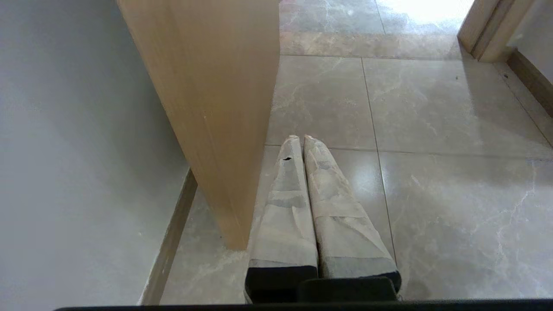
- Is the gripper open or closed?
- It looks closed.
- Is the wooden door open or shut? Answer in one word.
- Open
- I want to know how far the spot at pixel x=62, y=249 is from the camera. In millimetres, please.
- 412 millimetres
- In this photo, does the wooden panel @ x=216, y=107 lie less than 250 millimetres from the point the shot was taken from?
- no
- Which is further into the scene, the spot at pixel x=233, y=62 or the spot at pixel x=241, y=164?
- the spot at pixel x=241, y=164
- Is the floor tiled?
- Yes, it is tiled.
